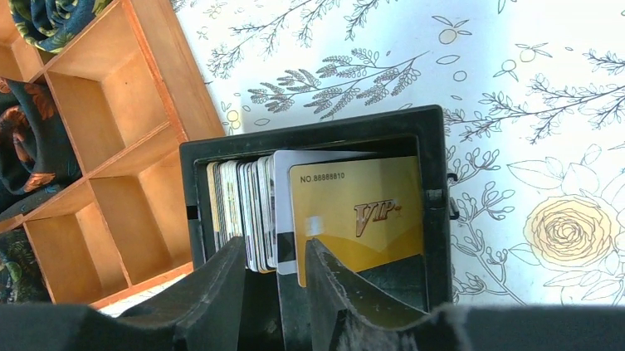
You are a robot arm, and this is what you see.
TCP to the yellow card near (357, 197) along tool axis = 26 mm.
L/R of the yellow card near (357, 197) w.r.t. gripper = Right.
